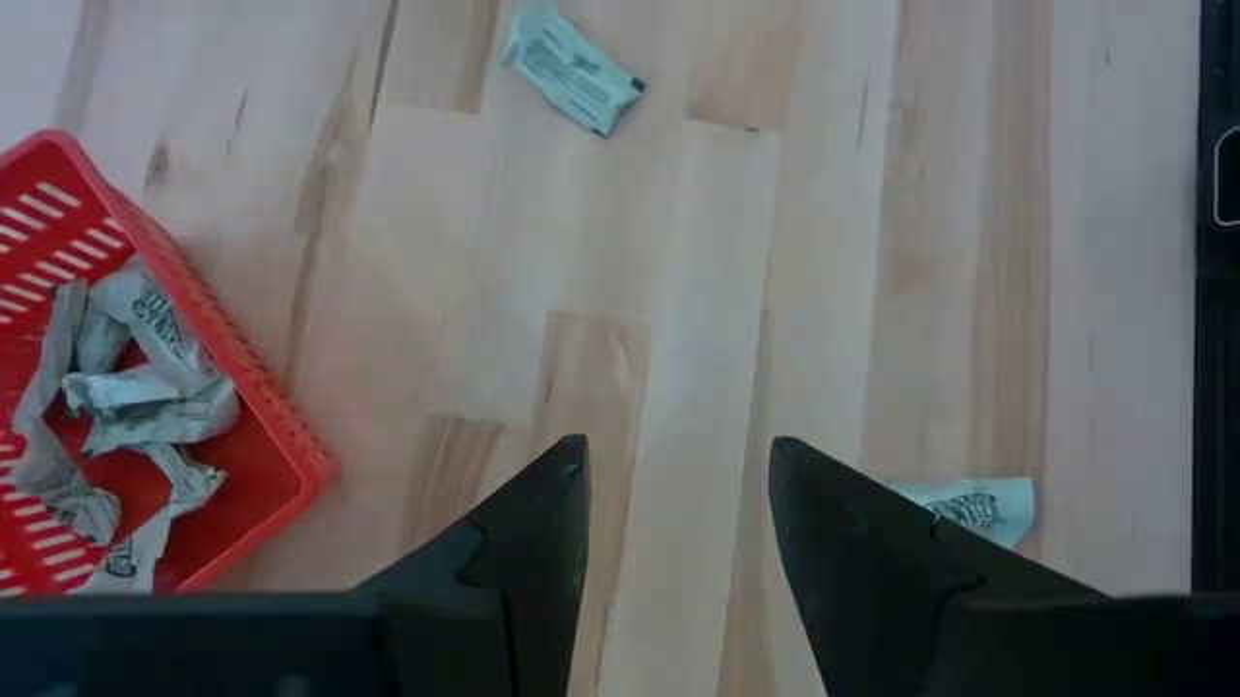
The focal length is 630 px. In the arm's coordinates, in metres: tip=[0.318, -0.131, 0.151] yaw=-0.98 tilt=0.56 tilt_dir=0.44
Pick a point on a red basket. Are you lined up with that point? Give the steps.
Red basket: pixel (74, 229)
Spot straight below the gripper: (618, 474)
Gap right in the image ≈ -0.204 m
Gap up in the image ≈ 0.087 m
Image right, in the arm's axes = (cos(yaw), sin(yaw)) = (cos(-0.98), sin(-0.98)) = (0.557, -0.830)
Image up, in the arm's axes = (-sin(yaw), cos(yaw)) = (0.830, 0.557)
Move = gap right × image right + gap up × image up = -0.204 × (0.557, -0.830) + 0.087 × (0.830, 0.557) = (-0.041, 0.218) m
Target = tip + move = (0.318, -0.131) + (-0.041, 0.218) = (0.277, 0.087) m
Length of the move = √((-0.041)² + 0.218²) = 0.222 m
Lined up (within 0.02 m)? 0.222 ≥ 0.02, so no
